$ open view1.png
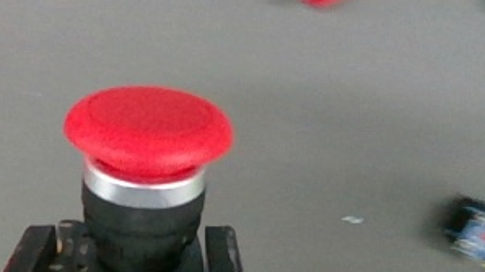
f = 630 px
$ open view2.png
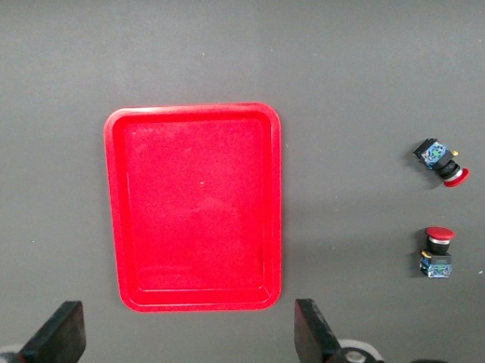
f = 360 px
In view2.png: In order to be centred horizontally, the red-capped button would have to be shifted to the left.
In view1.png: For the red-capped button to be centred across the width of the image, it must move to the right.
